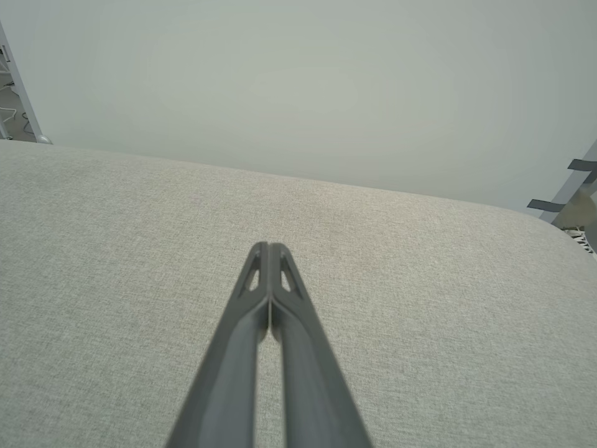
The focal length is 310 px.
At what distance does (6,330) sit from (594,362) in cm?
47.1

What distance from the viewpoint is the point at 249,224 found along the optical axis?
33.4 centimetres

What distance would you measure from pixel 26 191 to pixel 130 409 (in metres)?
0.306

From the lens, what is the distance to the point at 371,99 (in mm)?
562

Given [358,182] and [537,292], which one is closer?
[537,292]

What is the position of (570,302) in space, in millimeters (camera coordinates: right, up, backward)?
(267, -78, -328)

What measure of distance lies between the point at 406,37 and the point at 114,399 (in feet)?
1.937

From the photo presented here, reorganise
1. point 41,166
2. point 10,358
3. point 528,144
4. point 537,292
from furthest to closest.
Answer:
point 528,144 > point 41,166 > point 537,292 > point 10,358

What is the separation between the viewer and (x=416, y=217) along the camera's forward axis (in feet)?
1.337

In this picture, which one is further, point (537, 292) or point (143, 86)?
point (143, 86)

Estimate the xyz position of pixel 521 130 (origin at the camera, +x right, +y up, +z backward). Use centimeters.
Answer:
(38.2, 16.0, -56.7)

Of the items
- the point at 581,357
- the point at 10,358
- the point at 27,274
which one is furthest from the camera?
the point at 581,357

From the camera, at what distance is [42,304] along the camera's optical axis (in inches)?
8.57

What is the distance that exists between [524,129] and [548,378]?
0.464m

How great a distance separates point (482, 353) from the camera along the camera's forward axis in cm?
25.8

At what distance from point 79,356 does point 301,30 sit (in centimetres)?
54.1

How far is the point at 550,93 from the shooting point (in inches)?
20.66

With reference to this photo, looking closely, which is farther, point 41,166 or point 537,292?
point 41,166

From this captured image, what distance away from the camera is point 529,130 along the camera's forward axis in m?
0.566

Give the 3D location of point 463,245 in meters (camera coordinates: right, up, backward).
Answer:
(0.185, -0.024, -0.371)

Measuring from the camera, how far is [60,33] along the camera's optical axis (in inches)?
21.21

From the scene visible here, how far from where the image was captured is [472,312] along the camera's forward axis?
0.290 meters

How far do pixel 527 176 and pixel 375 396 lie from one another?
0.586 meters
